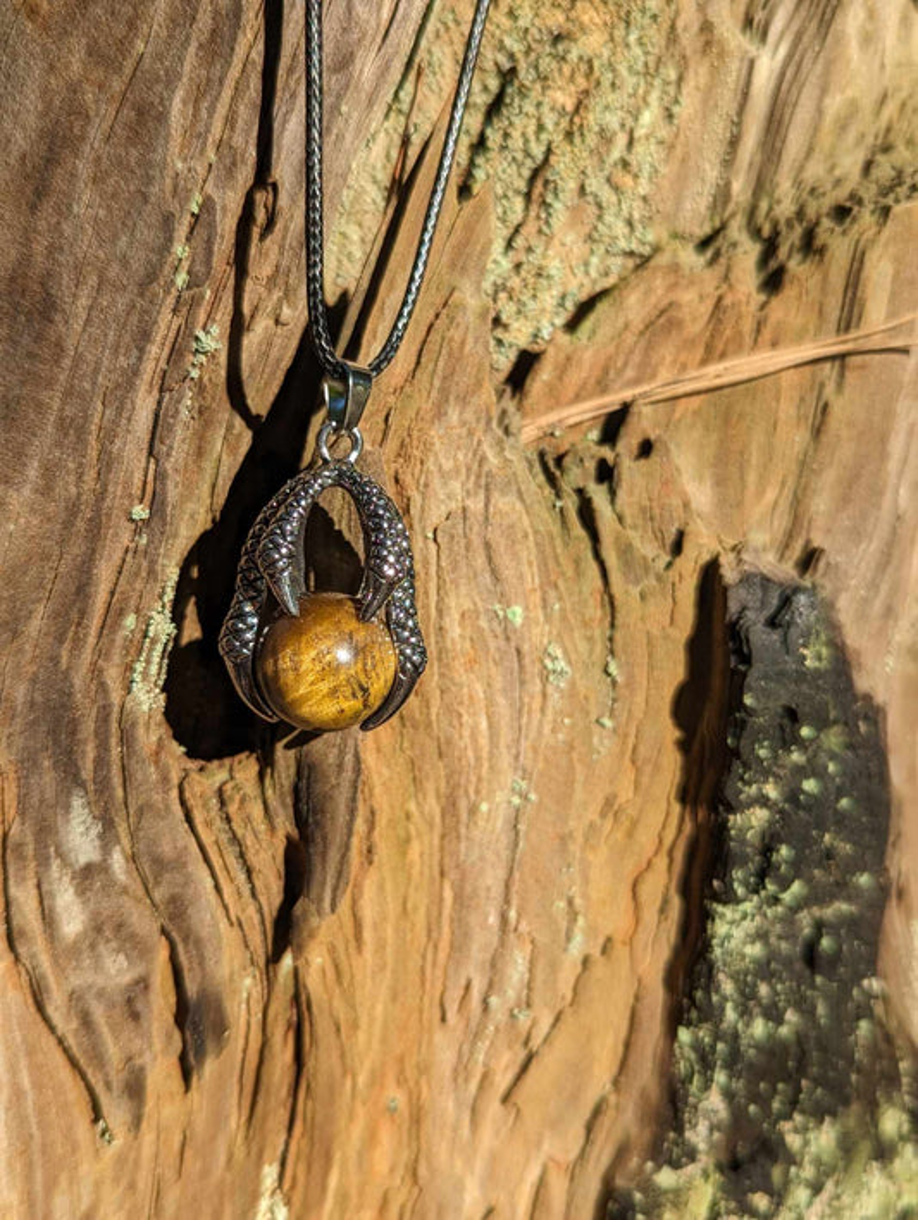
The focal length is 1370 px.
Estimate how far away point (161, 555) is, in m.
0.159
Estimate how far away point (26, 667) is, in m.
0.151
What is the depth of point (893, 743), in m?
0.183
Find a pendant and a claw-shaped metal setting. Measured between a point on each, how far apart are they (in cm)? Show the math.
Pendant: pixel (326, 628), depth ≈ 15.7 cm
Claw-shaped metal setting: pixel (290, 583), depth ≈ 15.7 cm
Gap across the image ≈ 0.7 cm
Depth gap = 15.7 - 15.7 = 0.0 cm
Total distance = √(gap across the image² + depth gap²) = √(0.7² + 0.0²) = 0.7 cm
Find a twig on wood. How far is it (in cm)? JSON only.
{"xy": [727, 373], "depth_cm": 18.0}
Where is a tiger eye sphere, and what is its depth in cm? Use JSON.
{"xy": [326, 664], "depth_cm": 15.5}
